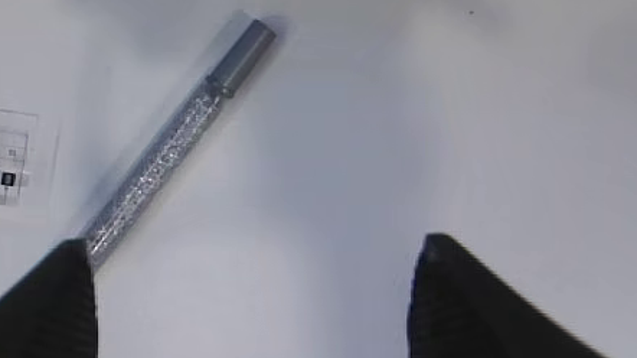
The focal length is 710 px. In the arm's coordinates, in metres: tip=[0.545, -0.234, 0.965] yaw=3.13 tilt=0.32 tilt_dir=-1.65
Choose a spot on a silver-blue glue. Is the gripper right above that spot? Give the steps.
Silver-blue glue: at (176, 137)
Spot straight below the gripper: (234, 128)
Gap right in the image ≈ -0.024 m
Gap up in the image ≈ -0.003 m
Image right, in the arm's axes = (cos(yaw), sin(yaw)) = (cos(3.13), sin(3.13)) = (-1.000, 0.012)
Image up, in the arm's axes = (-sin(yaw), cos(yaw)) = (-0.012, -1.000)
Move = gap right × image right + gap up × image up = -0.024 × (-1.000, 0.012) + (-0.003) × (-0.012, -1.000) = (0.024, 0.003) m
Target = tip + move = (0.545, -0.234) + (0.024, 0.003) = (0.569, -0.231) m
Length of the move = √(0.024² + 0.003²) = 0.024 m
Lined up (within 0.02 m)? 0.024 ≥ 0.02, so no
